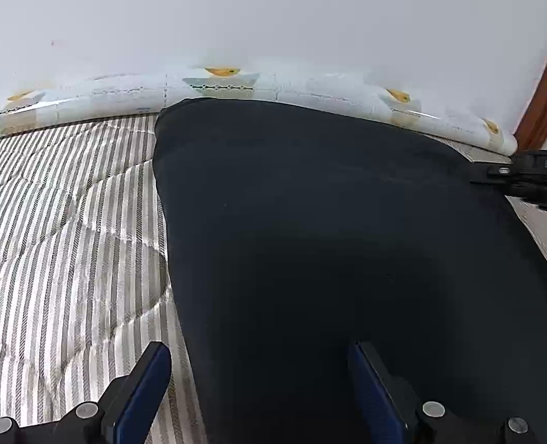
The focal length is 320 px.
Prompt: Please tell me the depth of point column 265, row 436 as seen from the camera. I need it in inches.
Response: 3.7in.

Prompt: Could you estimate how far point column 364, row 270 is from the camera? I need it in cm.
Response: 14.9cm.

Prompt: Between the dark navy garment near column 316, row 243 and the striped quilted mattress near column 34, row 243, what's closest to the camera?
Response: The dark navy garment.

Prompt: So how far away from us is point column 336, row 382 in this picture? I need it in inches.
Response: 4.3in.

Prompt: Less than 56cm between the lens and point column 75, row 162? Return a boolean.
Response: True

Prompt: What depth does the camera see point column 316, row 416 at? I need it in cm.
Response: 10.0cm.

